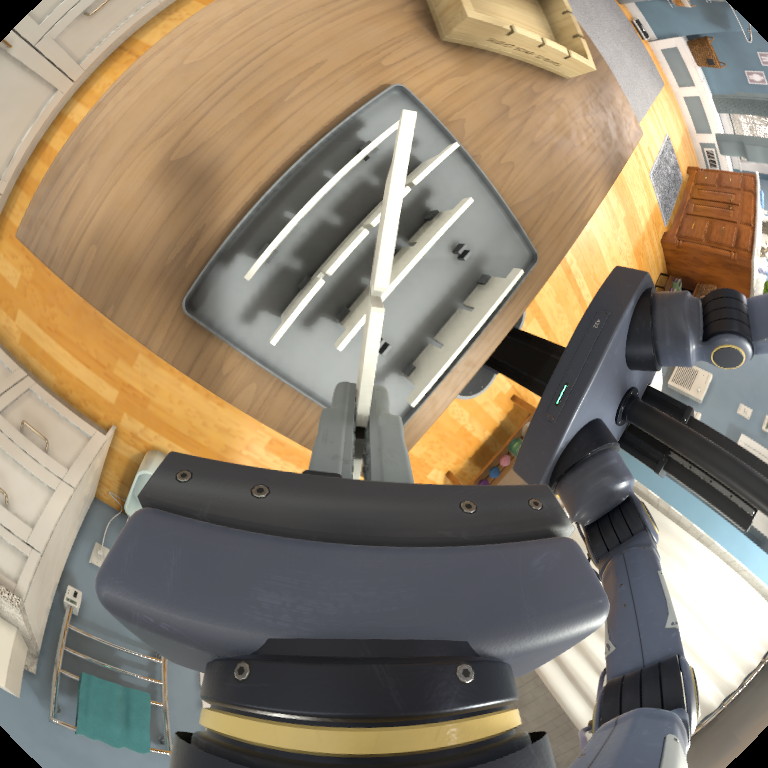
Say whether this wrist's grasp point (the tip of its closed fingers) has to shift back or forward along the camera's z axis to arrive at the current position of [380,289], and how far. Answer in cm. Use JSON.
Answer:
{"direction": "back", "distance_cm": 5.9}

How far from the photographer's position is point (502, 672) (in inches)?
1.28

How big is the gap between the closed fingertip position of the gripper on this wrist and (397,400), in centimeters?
20.8

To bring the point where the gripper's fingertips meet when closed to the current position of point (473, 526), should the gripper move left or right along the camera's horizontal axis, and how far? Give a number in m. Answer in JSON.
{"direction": "right", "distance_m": 0.033}

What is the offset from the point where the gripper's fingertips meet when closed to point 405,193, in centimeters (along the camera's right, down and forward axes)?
(3.1, -17.2, 6.8)

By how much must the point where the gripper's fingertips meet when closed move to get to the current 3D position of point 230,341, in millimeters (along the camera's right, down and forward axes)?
(-133, -49, 105)

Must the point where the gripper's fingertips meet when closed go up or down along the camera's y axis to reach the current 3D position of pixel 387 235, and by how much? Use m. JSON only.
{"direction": "up", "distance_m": 0.058}

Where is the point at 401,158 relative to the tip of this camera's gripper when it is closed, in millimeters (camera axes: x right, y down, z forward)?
(18, -83, -79)

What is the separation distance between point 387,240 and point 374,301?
0.027m

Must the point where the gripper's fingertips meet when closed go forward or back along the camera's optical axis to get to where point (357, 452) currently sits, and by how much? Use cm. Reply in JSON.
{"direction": "back", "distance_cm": 3.1}

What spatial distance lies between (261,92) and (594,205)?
1.642ft

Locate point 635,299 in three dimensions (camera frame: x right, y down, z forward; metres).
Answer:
(0.432, -0.145, 0.395)

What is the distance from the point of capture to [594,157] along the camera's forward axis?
33.4 centimetres

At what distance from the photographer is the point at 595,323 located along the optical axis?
43.5cm

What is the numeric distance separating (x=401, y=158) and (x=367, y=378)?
81 millimetres

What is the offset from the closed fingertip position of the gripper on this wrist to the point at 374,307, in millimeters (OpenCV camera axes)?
(9, -36, -56)

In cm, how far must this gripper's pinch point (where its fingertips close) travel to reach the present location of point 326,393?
17.7

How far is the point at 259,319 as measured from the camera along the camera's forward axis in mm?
279

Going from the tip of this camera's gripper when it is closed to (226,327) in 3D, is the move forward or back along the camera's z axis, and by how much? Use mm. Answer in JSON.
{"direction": "forward", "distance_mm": 106}

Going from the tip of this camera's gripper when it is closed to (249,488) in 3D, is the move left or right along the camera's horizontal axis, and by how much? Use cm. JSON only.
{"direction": "left", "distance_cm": 1.9}
